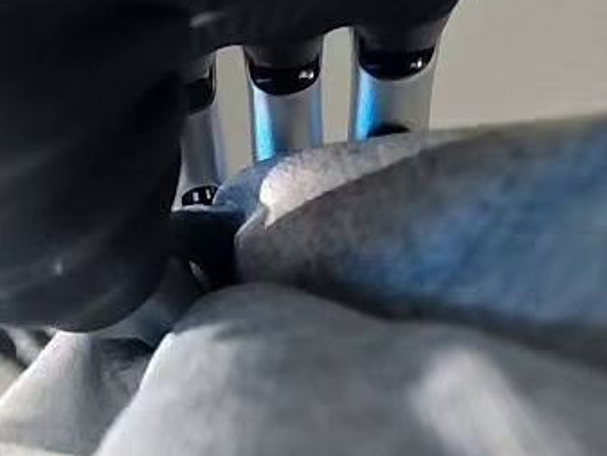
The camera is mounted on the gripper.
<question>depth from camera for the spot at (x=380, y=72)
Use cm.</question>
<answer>About 12.6 cm</answer>
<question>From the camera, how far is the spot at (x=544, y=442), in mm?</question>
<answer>About 66 mm</answer>
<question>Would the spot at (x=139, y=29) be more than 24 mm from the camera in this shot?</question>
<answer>Yep</answer>
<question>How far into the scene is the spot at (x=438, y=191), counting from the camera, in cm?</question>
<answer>About 9.1 cm</answer>
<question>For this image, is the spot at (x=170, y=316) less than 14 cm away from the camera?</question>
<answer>Yep</answer>
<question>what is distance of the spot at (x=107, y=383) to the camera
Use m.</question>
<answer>About 0.097 m</answer>
